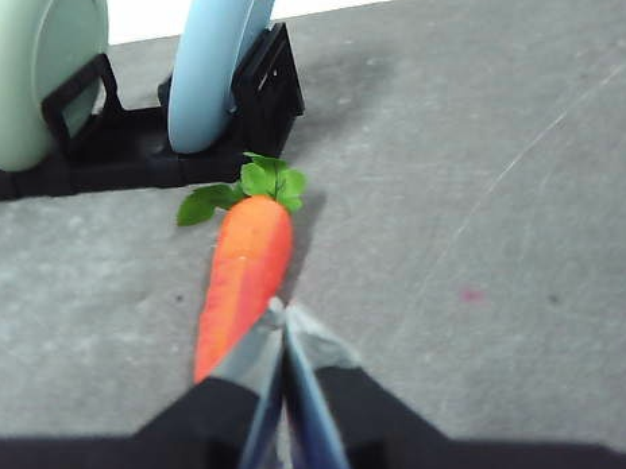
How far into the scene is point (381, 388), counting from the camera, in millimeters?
96
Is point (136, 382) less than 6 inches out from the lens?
No.
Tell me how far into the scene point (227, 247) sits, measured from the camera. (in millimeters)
321
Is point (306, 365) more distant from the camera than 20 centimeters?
No.
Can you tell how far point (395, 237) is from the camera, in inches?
14
